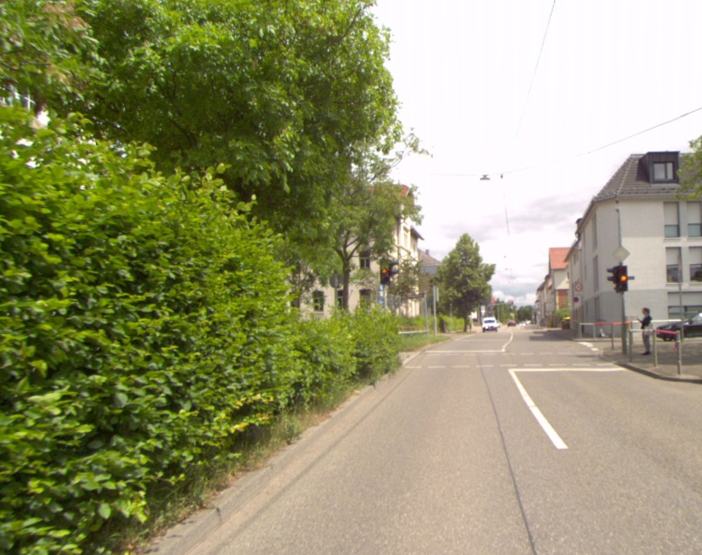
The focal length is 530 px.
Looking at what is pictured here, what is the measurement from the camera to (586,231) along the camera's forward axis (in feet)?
130

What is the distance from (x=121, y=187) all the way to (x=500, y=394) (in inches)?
323

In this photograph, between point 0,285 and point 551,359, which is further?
point 551,359

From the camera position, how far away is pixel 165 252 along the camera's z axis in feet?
13.0

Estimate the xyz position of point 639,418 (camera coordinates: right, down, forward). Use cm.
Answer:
(441, 214, 723)

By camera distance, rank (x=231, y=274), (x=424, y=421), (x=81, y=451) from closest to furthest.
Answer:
1. (x=81, y=451)
2. (x=231, y=274)
3. (x=424, y=421)

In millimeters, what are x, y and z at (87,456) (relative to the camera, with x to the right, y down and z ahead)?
(-1364, 980, 3218)

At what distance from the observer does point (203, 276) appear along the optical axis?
4.34 meters

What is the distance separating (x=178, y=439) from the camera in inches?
164

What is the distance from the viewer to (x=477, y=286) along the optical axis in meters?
55.6

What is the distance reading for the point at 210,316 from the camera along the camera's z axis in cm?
465

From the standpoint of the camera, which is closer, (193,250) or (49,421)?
(49,421)

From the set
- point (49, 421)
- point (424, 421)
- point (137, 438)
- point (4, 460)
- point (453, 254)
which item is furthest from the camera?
point (453, 254)

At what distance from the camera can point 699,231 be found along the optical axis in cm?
2947

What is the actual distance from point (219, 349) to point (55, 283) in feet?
5.22

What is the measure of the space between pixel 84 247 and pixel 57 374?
806 millimetres

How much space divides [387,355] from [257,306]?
24.5 feet

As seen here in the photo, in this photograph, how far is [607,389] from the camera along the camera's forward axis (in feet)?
33.9

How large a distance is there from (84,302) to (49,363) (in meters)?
0.47

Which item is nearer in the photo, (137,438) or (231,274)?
(137,438)

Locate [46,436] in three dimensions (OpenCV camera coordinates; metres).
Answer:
(-1.35, 0.75, 2.81)

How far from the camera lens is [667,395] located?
357 inches

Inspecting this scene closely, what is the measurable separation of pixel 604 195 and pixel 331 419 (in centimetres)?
2953
